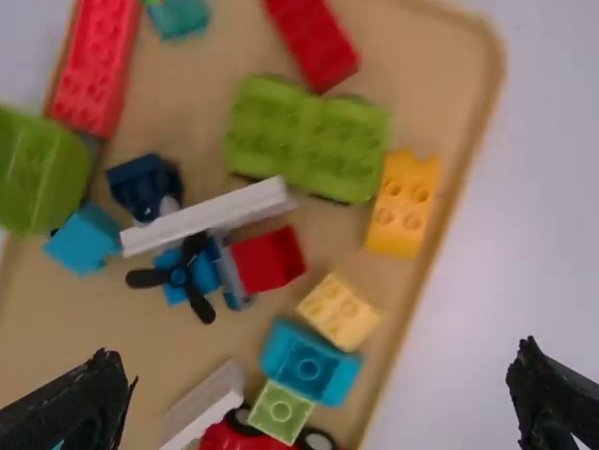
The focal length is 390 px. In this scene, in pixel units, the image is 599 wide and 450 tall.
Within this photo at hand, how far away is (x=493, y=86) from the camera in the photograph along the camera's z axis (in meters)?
0.242

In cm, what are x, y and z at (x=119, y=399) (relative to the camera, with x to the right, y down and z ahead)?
(-4.3, 4.2, 9.3)

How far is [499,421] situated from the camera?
0.253 metres

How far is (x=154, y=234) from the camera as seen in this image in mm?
228

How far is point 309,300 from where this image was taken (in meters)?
0.240

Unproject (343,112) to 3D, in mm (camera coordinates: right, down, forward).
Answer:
(26, -65, 227)

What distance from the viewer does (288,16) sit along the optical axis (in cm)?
23.4

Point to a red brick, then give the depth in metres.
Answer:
(312, 40), 0.231 metres

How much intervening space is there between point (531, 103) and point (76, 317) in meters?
0.340

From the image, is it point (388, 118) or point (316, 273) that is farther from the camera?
point (316, 273)

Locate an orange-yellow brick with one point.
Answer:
[402, 204]

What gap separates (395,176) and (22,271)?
0.266 metres

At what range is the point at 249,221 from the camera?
25.0 cm

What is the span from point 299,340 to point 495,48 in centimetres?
22.2

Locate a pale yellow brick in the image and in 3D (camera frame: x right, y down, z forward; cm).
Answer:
[339,310], at (2.5, 5.2, 23.8)

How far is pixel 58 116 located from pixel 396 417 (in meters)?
0.298

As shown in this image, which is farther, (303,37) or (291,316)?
(291,316)

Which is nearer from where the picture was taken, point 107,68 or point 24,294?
point 107,68

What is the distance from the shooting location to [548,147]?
24.2 centimetres

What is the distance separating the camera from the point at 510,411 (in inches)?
9.93

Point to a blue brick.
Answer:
(311,362)
